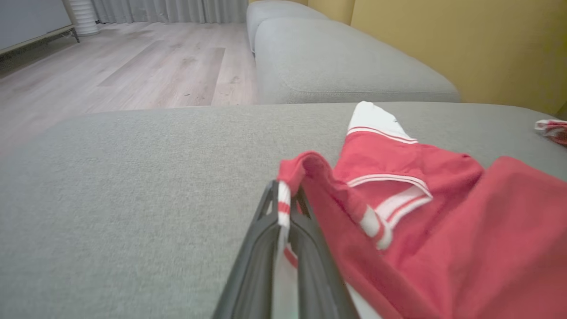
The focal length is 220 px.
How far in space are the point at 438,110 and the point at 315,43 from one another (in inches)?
21.53

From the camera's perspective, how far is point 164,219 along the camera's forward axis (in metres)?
0.191

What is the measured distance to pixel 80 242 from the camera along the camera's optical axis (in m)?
0.173

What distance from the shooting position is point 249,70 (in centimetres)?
158.2

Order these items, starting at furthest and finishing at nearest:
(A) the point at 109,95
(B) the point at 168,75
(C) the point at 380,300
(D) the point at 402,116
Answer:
(B) the point at 168,75 → (A) the point at 109,95 → (D) the point at 402,116 → (C) the point at 380,300

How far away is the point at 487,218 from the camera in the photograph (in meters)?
0.169

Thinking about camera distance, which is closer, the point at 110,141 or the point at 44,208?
the point at 44,208

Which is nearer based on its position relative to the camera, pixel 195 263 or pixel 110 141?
pixel 195 263

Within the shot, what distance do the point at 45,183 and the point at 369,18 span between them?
4.755 feet

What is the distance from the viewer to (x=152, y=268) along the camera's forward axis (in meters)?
0.161

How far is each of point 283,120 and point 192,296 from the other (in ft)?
0.831

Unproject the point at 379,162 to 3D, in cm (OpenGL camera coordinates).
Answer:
(9.5, 0.7, -21.3)

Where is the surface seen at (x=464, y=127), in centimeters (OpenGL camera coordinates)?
(28.8, 6.7, -33.5)

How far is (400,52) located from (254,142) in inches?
32.62

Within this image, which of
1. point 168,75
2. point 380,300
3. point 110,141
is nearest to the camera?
point 380,300

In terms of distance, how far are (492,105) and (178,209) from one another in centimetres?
63.6

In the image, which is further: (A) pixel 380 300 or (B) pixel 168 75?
(B) pixel 168 75

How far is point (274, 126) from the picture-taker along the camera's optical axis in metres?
0.313

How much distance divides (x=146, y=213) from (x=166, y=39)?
2.674 meters

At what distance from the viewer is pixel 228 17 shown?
2993mm

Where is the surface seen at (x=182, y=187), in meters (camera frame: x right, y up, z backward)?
(-0.102, -0.018, -0.218)

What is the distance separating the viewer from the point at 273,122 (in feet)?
1.069

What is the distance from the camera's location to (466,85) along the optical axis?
2.102ft
